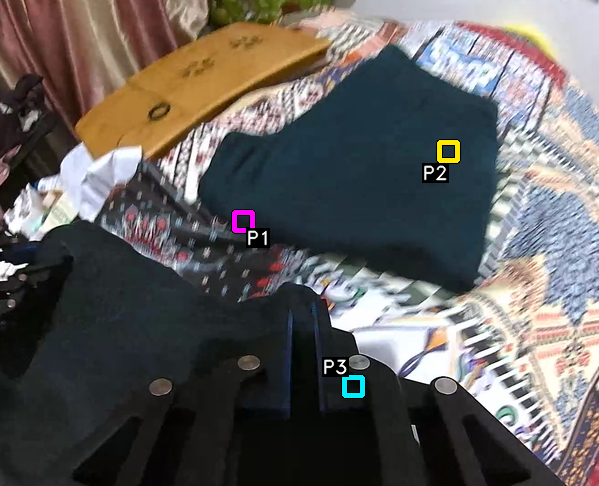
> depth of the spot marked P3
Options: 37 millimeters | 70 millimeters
70 millimeters
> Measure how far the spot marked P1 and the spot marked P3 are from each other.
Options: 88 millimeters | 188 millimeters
188 millimeters
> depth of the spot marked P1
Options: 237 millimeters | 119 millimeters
237 millimeters
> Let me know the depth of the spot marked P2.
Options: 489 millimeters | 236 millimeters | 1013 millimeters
236 millimeters
